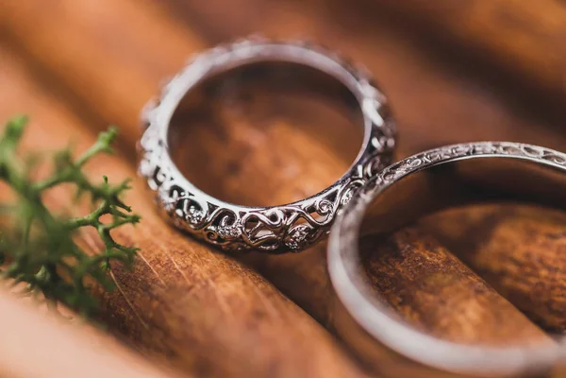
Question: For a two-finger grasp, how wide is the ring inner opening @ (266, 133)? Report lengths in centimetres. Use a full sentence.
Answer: The ring inner opening @ (266, 133) measures 2 cm across.

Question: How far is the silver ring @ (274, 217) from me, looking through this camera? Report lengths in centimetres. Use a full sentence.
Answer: Seen from the camera, the silver ring @ (274, 217) lies at a depth of 7 cm.

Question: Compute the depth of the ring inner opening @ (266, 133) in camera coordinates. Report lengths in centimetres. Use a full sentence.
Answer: The estimated depth of the ring inner opening @ (266, 133) from the camera is 8 cm.

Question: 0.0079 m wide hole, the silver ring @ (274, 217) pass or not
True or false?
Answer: False.

